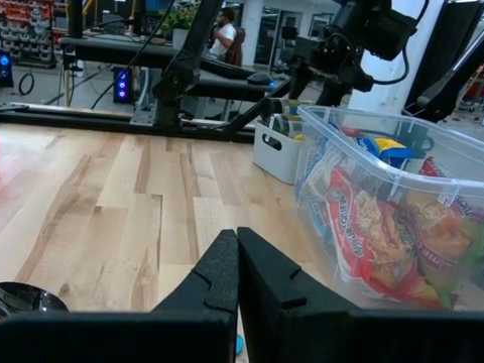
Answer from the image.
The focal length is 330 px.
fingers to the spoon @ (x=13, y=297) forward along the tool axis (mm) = 104
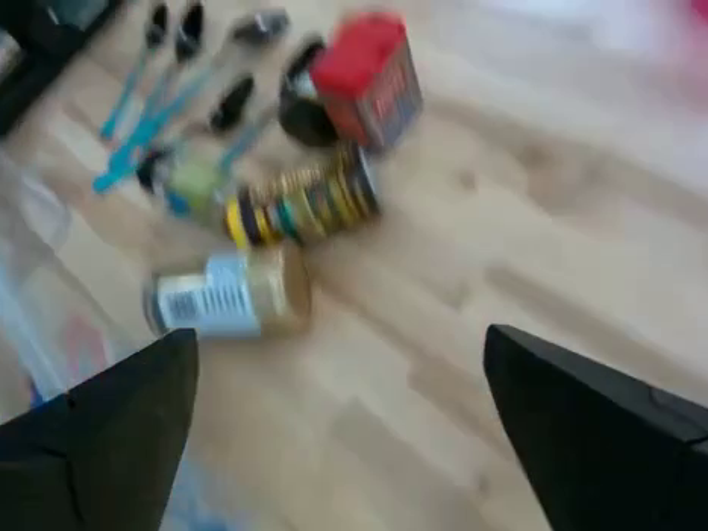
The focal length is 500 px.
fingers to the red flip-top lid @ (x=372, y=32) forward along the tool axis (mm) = 275
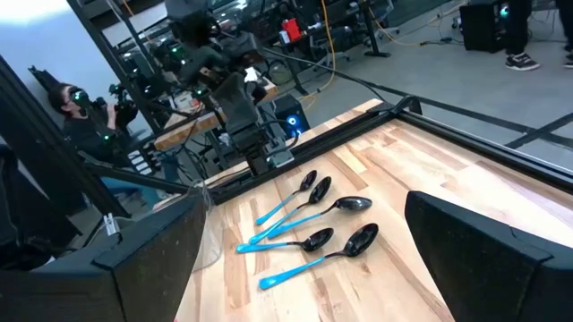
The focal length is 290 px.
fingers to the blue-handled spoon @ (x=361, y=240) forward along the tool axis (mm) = 269
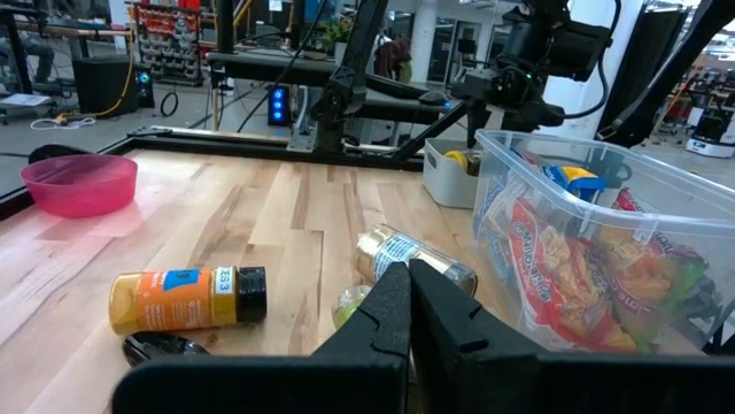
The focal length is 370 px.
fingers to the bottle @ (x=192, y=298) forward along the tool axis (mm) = 142
